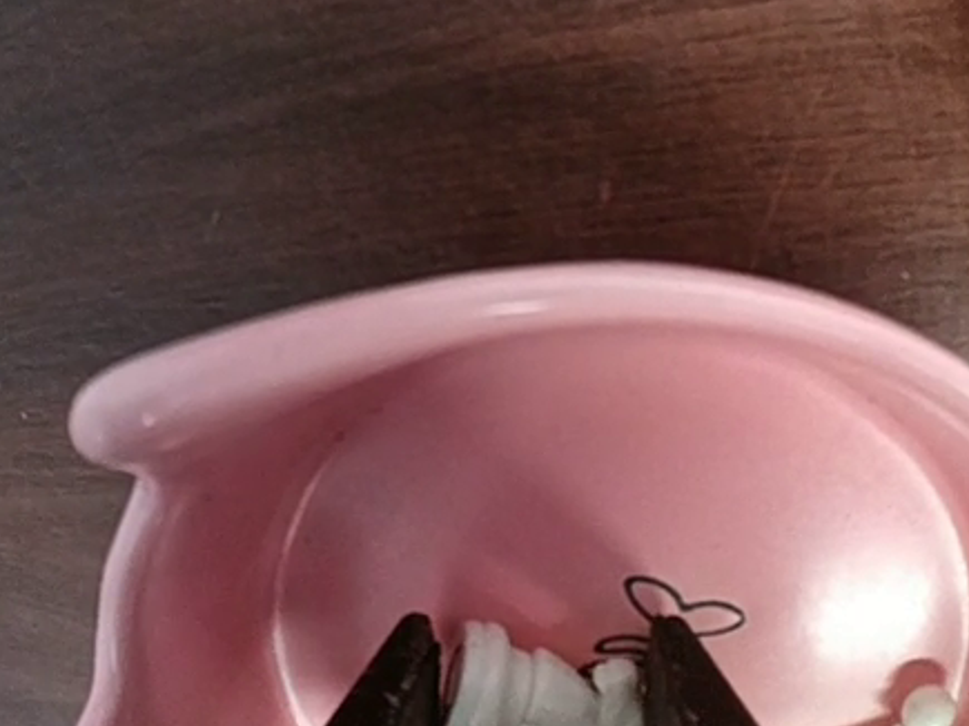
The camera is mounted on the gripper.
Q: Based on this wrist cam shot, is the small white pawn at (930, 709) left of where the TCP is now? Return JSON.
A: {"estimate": false}
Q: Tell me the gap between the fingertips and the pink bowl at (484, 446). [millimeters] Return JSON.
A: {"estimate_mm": 30}
